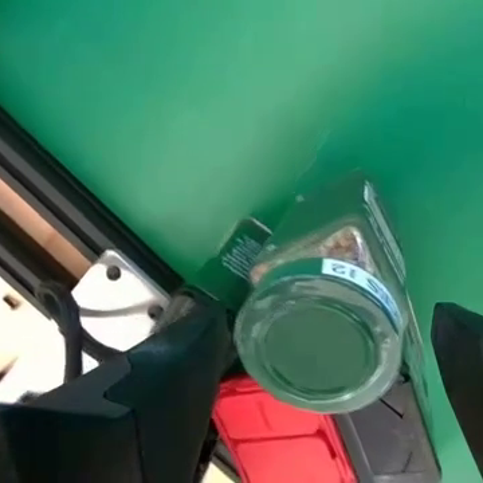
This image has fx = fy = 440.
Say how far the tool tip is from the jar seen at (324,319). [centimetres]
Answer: 0.5
